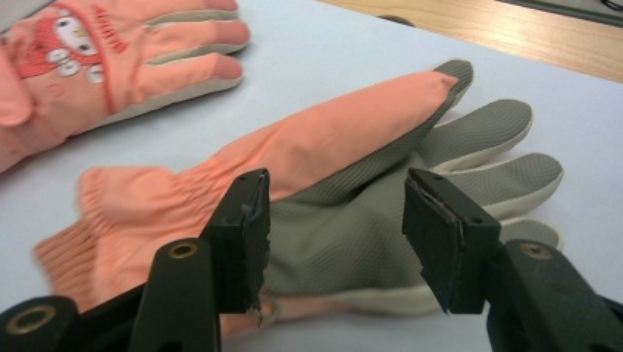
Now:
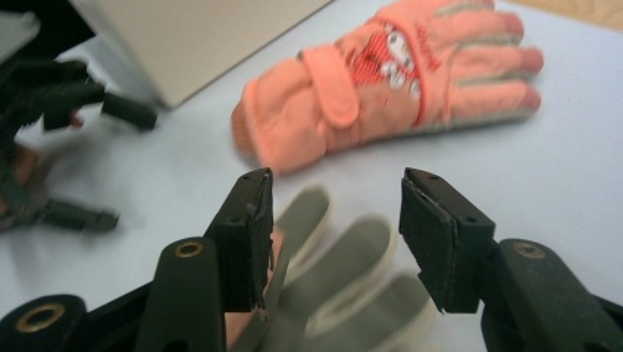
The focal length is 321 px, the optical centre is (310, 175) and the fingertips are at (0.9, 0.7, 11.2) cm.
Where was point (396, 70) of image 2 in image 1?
[68, 57]
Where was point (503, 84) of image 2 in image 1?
[193, 58]
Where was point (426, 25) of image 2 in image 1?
[109, 7]
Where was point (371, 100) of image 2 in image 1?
[43, 93]
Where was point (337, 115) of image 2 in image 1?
[3, 114]
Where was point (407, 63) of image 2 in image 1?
[85, 49]
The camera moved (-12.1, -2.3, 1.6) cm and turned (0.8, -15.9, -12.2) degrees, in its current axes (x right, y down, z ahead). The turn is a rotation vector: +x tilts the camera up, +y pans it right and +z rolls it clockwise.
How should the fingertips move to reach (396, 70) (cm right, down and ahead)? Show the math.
Match in image 1: (68, 57)
Lens distortion: small
With the camera's turn undone = (68, 57) rotated by (-0.8, 15.9, 12.2) degrees = (210, 45)
Parallax in x = 210 − 396 = -186 px
Pixels from centre = 210 − 310 = -100 px
Depth = (focal length × move right − pixels from centre × move ahead) ÷ parallax = (321 × (-12.1) − (-100) × 1.6) ÷ (-186) = (-3884.1 − (-160)) ÷ (-186) = -3724.1 ÷ (-186) = 20.0 cm
Right of the camera = (x − centre x) × depth ÷ focal length = (396 − 310) × 20.0 ÷ 321 = 5.4 cm
Down from the camera = (y − centre y) × depth ÷ focal length = (70 − 175) × 20.0 ÷ 321 = -6.5 cm
From the fingertips = (right, down, depth) − fingertips = (5.4, -6.5, 20.0) − (0.9, 0.7, 11.2) = (4.5, -7.2, 8.8) cm
Between the fingers? no
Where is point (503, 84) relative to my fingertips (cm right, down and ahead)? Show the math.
Match in image 1: (193, 58)
Lens distortion: small
With the camera's turn undone = (193, 58) rotated by (-0.8, 15.9, 12.2) degrees = (311, 57)
Parallax in x = 311 − 503 = -192 px
Pixels from centre = 311 − 310 = 1 px
Depth = (focal length × move right − pixels from centre × move ahead) ÷ parallax = (321 × (-12.1) − 1 × 1.6) ÷ (-192) = (-3884.1 − 1.6) ÷ (-192) = -3885.7 ÷ (-192) = 20.2 cm
Right of the camera = (x − centre x) × depth ÷ focal length = (503 − 310) × 20.2 ÷ 321 = 12.1 cm
Down from the camera = (y − centre y) × depth ÷ focal length = (84 − 175) × 20.2 ÷ 321 = -5.7 cm
From the fingertips = (right, down, depth) − fingertips = (12.1, -5.7, 20.2) − (0.9, 0.7, 11.2) = (11.2, -6.4, 9.0) cm
Between the fingers? no
